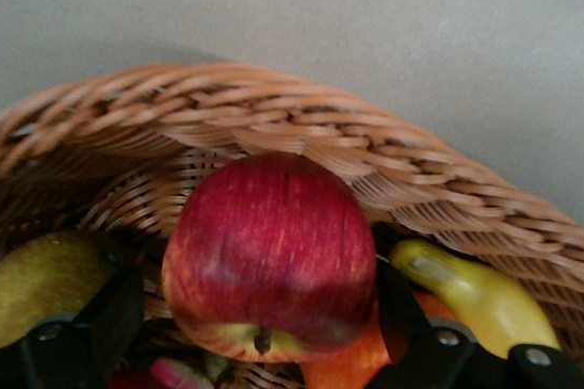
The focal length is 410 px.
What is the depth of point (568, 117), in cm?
18.1
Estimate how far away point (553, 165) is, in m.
0.186
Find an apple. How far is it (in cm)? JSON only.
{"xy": [270, 265], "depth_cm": 11.4}
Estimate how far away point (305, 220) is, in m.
0.121
